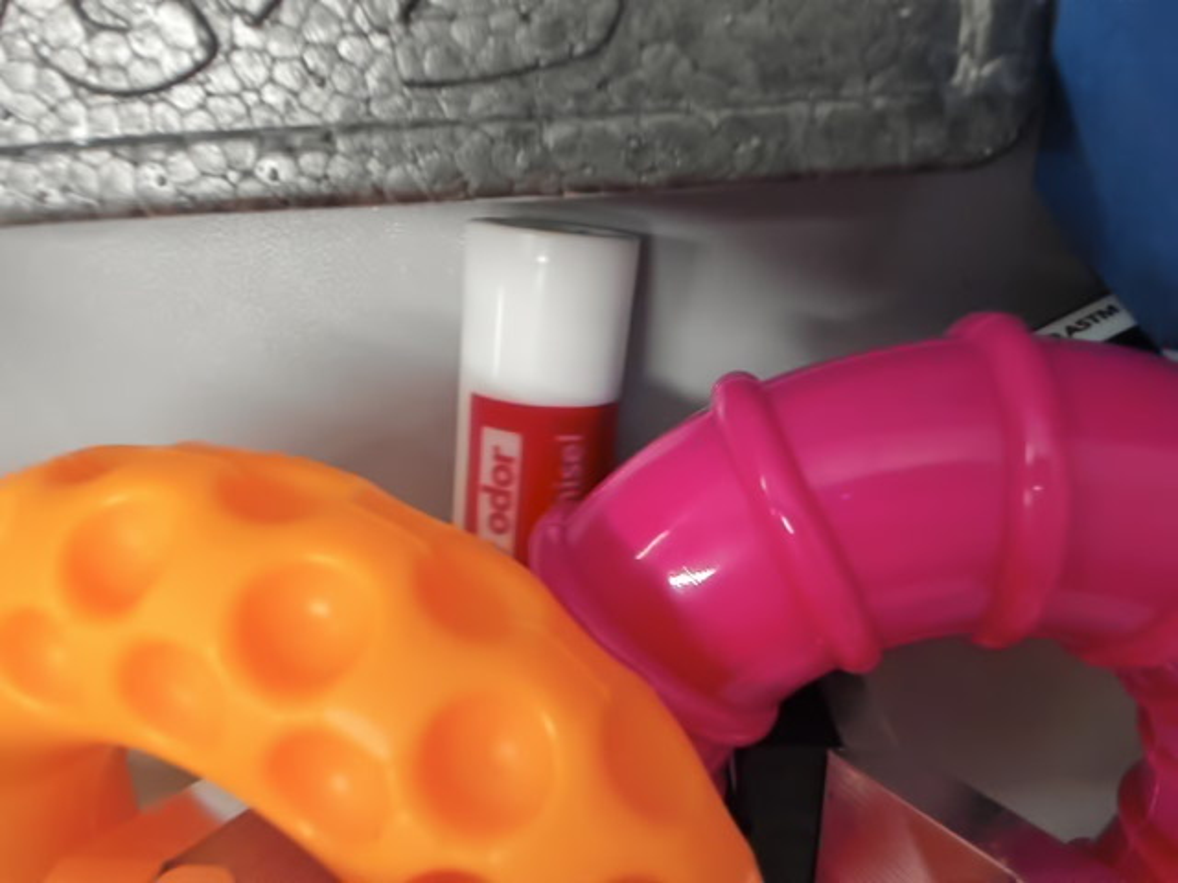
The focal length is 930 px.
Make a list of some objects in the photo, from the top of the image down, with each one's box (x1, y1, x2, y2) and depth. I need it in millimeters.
1. blue object: [1038, 0, 1178, 348]; 78 mm
2. red white glue stick: [455, 221, 641, 563]; 90 mm

